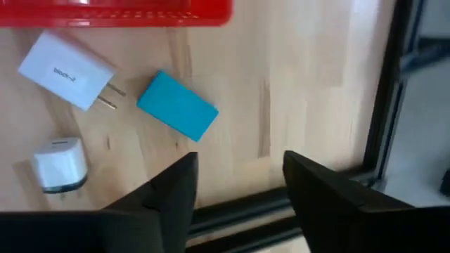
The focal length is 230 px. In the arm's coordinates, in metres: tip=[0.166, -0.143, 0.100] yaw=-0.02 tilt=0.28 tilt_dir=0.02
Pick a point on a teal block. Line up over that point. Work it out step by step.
Teal block: at (178, 105)
Spot straight below the gripper: (204, 106)
Offset right in the picture ≈ -0.022 m
Offset up in the picture ≈ 0.003 m
Picture right, in the arm's axes = (cos(yaw), sin(yaw)) = (cos(-0.02), sin(-0.02)) = (1.000, -0.020)
Picture up, in the arm's axes = (-sin(yaw), cos(yaw)) = (0.020, 1.000)
Move = offset right * picture right + offset up * picture up = -0.022 * (1.000, -0.020) + 0.003 * (0.020, 1.000) = (-0.022, 0.003) m
Goal = tip + move = (0.166, -0.143) + (-0.022, 0.003) = (0.144, -0.140) m
Length of the move = sqrt((-0.022)^2 + 0.003^2) = 0.022 m
Lined up already (within 0.02 m)? 0.022 >= 0.02, so no
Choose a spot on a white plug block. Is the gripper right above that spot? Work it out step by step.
White plug block: at (66, 70)
Spot straight below the gripper: (204, 106)
Offset right in the picture ≈ -0.097 m
Offset up in the picture ≈ 0.036 m
Picture right, in the arm's axes = (cos(yaw), sin(yaw)) = (cos(-0.02), sin(-0.02)) = (1.000, -0.020)
Picture up, in the arm's axes = (-sin(yaw), cos(yaw)) = (0.020, 1.000)
Move = offset right * picture right + offset up * picture up = -0.097 * (1.000, -0.020) + 0.036 * (0.020, 1.000) = (-0.096, 0.038) m
Goal = tip + move = (0.166, -0.143) + (-0.096, 0.038) = (0.070, -0.105) m
Length of the move = sqrt((-0.096)^2 + 0.038^2) = 0.103 m
Lined up (within 0.02 m)? 0.103 >= 0.02, so no
